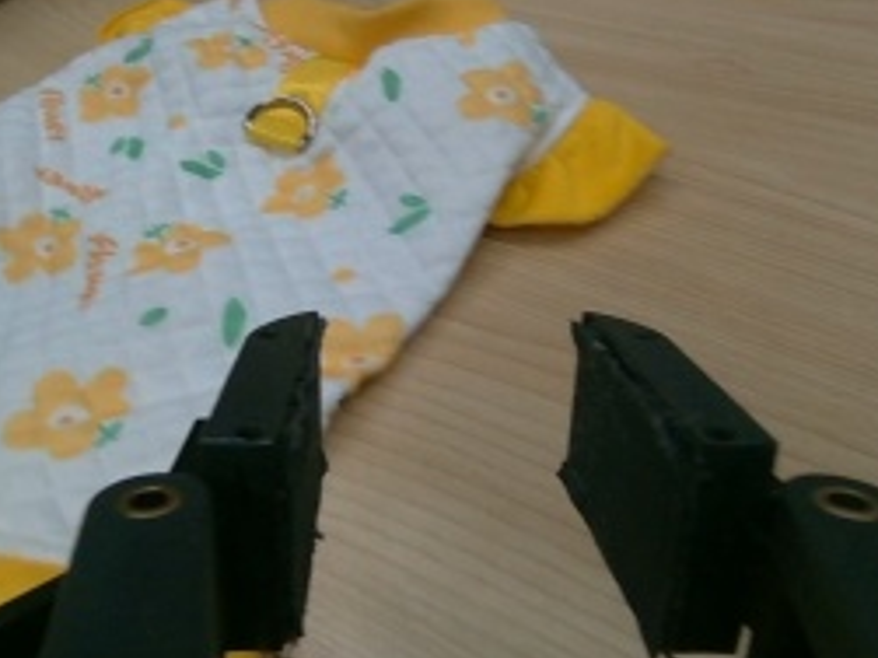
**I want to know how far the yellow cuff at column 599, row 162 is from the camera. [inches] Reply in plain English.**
Approximately 9.0 inches.

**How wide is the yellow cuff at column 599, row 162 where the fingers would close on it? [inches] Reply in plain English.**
It measures about 1.0 inches.

